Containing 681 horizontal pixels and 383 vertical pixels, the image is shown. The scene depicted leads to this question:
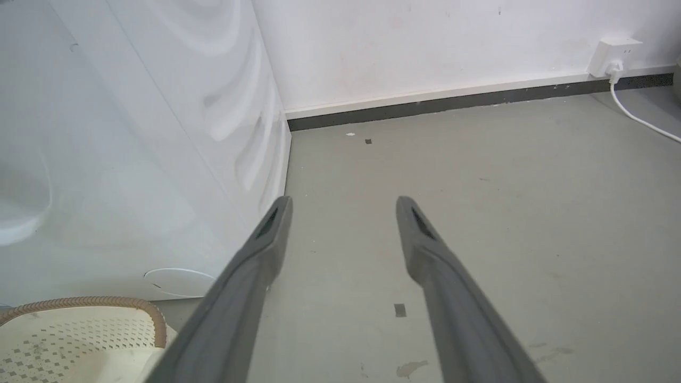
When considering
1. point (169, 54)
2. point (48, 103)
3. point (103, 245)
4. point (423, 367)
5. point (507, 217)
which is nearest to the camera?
point (48, 103)

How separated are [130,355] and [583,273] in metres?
0.78

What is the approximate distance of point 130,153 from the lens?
0.22 meters

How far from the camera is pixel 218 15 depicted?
375mm

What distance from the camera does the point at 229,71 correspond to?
39.3 cm

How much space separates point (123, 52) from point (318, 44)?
52.6cm

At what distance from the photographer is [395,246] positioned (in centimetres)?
50.8

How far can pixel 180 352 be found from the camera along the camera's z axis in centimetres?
5.5

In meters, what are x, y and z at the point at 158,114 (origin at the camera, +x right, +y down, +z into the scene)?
(-0.158, -0.066, 0.227)

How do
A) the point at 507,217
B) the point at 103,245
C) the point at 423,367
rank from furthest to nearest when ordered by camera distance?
the point at 507,217 → the point at 423,367 → the point at 103,245

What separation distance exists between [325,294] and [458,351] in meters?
0.43

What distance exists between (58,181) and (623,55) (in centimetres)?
114.2

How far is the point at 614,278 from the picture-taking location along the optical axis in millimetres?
410

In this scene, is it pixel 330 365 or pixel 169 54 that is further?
pixel 330 365

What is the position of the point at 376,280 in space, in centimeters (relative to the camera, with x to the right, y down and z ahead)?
(7.0, 16.4, 46.7)

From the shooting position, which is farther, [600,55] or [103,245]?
[600,55]

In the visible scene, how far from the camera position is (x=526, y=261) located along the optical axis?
0.45 m

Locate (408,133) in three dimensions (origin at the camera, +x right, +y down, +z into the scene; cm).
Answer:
(19.9, -15.7, 73.4)

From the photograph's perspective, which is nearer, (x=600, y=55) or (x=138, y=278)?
(x=138, y=278)

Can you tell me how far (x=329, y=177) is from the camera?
2.151 feet

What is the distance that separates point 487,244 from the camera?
485 millimetres

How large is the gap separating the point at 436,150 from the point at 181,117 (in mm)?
582

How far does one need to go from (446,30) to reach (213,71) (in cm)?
56.2
